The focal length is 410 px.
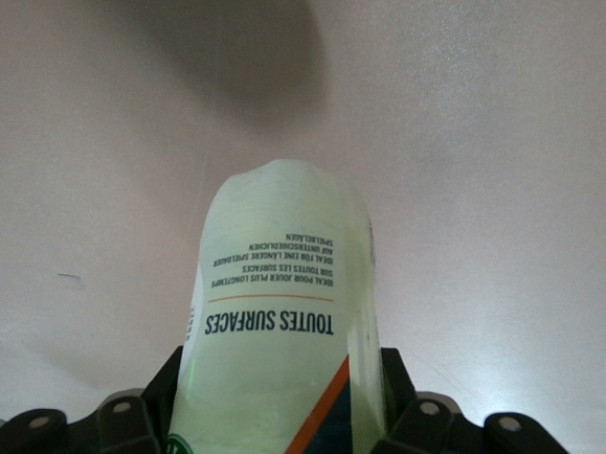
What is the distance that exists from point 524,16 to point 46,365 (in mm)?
630

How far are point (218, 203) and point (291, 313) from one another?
5.5cm

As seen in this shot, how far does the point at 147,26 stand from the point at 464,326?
1.165 feet

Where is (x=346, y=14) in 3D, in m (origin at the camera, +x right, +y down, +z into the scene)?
(0.021, -0.101, 0.191)

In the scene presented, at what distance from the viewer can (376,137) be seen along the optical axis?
0.785ft

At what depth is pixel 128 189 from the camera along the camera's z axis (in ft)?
0.944

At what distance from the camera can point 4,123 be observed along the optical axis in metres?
0.254

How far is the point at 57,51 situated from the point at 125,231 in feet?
0.472

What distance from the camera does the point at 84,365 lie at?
0.527 metres

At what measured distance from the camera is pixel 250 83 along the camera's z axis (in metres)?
0.221

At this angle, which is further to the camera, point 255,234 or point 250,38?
point 250,38

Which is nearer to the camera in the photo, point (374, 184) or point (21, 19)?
point (21, 19)

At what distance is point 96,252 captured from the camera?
0.345 meters

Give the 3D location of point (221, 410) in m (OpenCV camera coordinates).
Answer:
(-0.020, 0.046, 0.101)

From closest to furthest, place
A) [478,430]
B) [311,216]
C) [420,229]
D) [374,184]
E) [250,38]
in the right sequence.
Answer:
[478,430] < [311,216] < [250,38] < [374,184] < [420,229]

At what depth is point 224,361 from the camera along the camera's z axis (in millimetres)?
108

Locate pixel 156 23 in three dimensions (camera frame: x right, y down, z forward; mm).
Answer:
(-73, -101, 201)

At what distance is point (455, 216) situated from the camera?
281 millimetres

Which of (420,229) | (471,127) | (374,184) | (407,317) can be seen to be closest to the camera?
(471,127)

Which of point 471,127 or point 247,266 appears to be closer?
point 247,266

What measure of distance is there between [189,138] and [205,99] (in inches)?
1.21

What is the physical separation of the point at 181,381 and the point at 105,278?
0.297m

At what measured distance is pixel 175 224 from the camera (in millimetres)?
311
